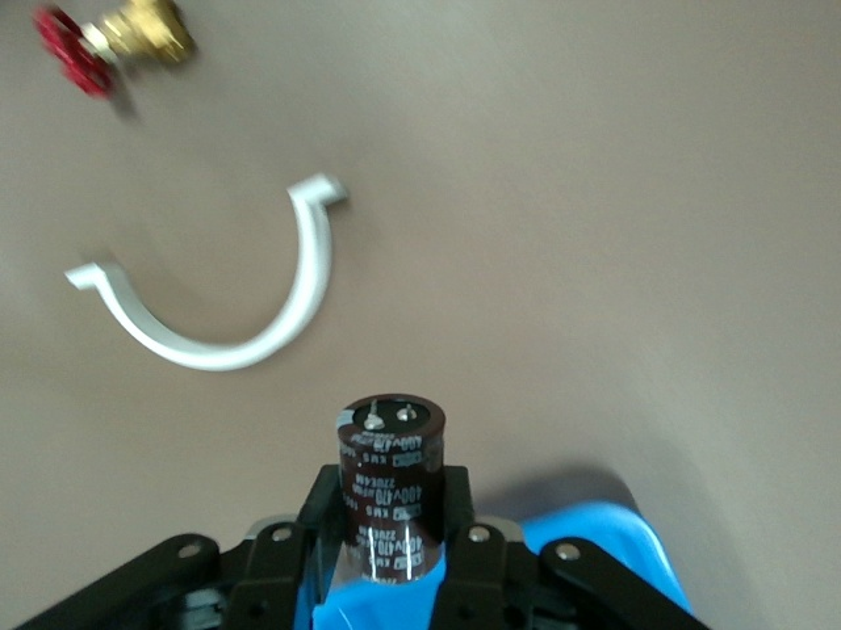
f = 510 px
Prompt: Hey, how wide's the dark capacitor? [millimetres] Answer in JSON.
Response: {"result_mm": 29}

Prompt: Find the depth of the dark capacitor. [millimetres] Answer in JSON.
Response: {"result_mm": 136}

Prompt: What is the distance between the camera and the white curved clip? [millimetres] Answer in JSON.
Response: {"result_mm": 339}

Prompt: How long is the dark capacitor in actual size? [millimetres] Answer in JSON.
Response: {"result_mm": 53}

